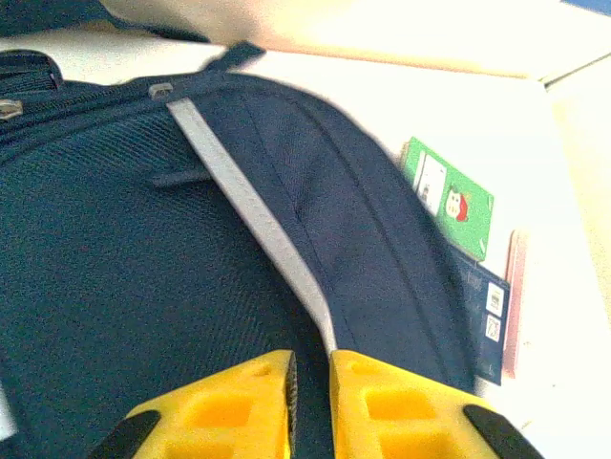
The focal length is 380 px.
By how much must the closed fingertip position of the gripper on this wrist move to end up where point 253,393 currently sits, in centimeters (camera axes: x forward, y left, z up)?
(-2.3, 1.2, 0.4)

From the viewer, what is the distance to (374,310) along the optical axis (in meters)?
0.25

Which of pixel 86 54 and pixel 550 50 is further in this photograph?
pixel 550 50

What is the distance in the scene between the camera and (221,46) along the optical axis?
0.33 m

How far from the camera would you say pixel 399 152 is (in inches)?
16.51

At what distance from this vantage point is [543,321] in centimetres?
49.3

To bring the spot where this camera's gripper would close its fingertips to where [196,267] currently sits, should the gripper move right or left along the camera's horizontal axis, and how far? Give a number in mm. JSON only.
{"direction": "left", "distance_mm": 60}

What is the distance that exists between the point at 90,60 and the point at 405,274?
0.28m

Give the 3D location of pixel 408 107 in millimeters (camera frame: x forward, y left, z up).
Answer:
(440, -120, 142)

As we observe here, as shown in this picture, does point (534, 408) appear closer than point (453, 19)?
No

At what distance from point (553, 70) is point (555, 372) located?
1.574 ft

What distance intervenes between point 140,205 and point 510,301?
0.43 m

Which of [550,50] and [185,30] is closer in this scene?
[185,30]

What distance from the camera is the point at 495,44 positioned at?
0.48 metres

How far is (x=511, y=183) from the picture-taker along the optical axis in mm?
526

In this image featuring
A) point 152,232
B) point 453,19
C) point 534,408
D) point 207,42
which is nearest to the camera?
point 152,232

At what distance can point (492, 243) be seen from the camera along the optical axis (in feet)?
1.57

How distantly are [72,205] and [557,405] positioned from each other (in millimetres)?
599

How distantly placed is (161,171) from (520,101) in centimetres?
58.1

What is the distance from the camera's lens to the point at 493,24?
1.385 feet

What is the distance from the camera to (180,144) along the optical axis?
0.21m

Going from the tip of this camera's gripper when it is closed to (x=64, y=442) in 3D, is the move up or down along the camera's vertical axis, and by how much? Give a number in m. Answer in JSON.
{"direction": "down", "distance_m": 0.062}

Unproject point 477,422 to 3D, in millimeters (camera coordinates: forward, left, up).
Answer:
(60, -28, -31)

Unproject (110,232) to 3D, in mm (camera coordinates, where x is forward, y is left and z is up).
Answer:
(190, 100, -2)

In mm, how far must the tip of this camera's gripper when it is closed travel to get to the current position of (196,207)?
136

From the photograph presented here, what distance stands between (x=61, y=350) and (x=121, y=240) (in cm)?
5.7

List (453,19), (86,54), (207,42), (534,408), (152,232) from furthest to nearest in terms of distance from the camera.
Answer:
(534,408)
(453,19)
(207,42)
(86,54)
(152,232)
